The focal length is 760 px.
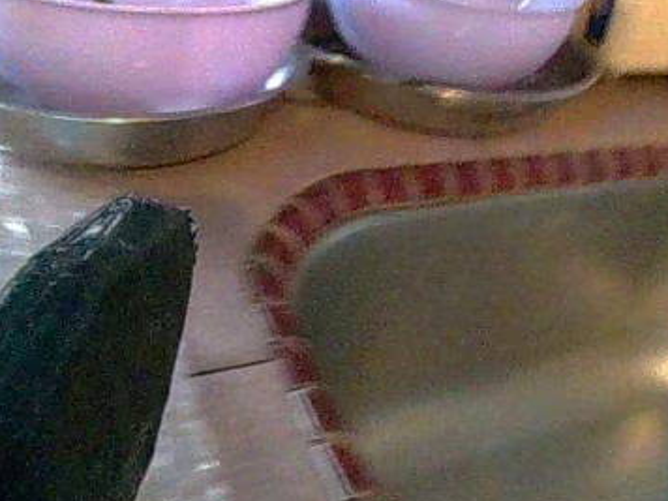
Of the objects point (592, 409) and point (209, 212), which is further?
point (592, 409)

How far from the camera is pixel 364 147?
34.5 cm

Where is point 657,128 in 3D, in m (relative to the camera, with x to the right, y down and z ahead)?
(0.181, -0.068, 0.406)

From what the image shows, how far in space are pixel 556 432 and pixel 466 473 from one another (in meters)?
0.063

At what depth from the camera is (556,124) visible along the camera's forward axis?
38.8 cm

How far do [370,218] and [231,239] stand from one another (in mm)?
72

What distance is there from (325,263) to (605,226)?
6.64 inches

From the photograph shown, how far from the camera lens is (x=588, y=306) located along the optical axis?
1.374ft

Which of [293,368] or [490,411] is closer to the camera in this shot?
[293,368]

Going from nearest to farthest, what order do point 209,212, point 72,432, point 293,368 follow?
point 72,432
point 293,368
point 209,212

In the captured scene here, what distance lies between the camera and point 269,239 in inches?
10.99

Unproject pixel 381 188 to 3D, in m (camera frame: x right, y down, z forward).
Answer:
(0.021, -0.027, 0.327)

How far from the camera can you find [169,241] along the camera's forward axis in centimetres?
9.3

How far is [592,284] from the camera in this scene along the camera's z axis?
1.347 ft

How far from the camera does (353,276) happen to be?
1.064 feet

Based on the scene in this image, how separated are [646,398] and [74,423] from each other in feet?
1.414

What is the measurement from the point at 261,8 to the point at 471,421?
0.245 m

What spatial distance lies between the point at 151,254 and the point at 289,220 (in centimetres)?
20.7

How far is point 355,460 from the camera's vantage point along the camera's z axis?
0.206 metres

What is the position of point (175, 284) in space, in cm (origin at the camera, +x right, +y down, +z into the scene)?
(-1.9, 0.4, 9.4)

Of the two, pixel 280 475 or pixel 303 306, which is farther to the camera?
pixel 303 306

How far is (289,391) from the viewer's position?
0.720 feet

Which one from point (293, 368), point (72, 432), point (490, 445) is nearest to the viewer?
point (72, 432)
